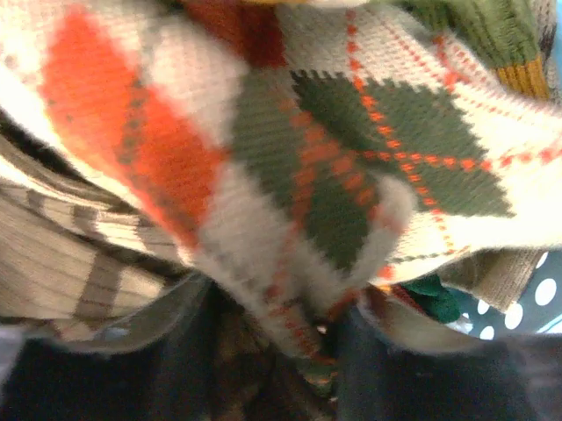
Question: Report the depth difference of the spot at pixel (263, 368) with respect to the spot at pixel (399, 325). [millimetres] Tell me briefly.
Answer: by 36 mm

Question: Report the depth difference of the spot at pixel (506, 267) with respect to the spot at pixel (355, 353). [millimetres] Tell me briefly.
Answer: by 42 mm

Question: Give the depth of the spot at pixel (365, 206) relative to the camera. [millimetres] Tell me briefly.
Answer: Around 77 mm.

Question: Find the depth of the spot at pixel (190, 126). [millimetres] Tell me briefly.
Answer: 66 mm from the camera.

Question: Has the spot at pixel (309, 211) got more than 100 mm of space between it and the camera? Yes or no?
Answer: No.

